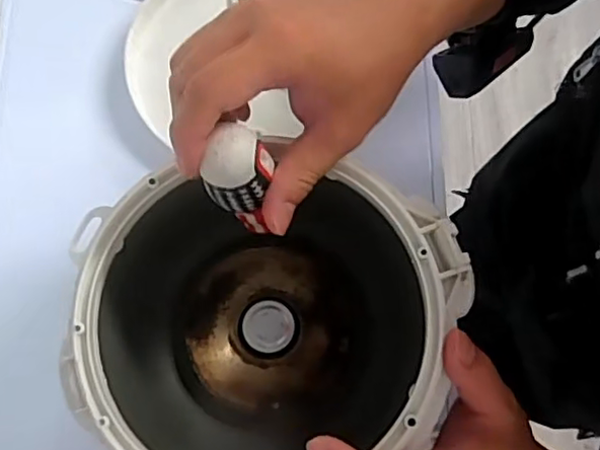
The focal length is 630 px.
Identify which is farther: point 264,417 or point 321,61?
point 264,417

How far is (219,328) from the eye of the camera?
0.438 meters

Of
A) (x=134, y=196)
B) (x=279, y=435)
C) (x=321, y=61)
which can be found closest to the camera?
(x=321, y=61)

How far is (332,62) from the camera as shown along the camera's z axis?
0.916 feet

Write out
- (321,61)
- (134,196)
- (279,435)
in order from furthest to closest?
(279,435), (134,196), (321,61)

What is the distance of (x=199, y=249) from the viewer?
17.79 inches

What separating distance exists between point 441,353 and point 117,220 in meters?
0.184

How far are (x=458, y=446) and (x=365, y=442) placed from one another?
10.9 centimetres

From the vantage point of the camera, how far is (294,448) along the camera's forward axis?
0.422 m

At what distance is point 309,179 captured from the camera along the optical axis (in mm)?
312

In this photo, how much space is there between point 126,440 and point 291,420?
0.140 m

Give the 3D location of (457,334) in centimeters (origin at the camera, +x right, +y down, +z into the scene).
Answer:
(8.0, 5.6, 32.2)

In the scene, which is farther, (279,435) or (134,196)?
(279,435)

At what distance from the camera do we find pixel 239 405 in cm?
42.5

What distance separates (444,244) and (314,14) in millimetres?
140

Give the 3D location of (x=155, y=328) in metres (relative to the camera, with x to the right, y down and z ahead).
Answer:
(-0.099, 0.071, 0.435)

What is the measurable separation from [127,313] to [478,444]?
241 mm

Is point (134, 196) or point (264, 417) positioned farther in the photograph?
point (264, 417)

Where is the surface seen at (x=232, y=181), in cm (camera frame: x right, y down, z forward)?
(-3.1, -2.0, 29.1)

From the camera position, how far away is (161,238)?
446 mm

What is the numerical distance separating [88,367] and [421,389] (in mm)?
167

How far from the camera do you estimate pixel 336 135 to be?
0.991 feet

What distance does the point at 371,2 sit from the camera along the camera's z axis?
306 mm
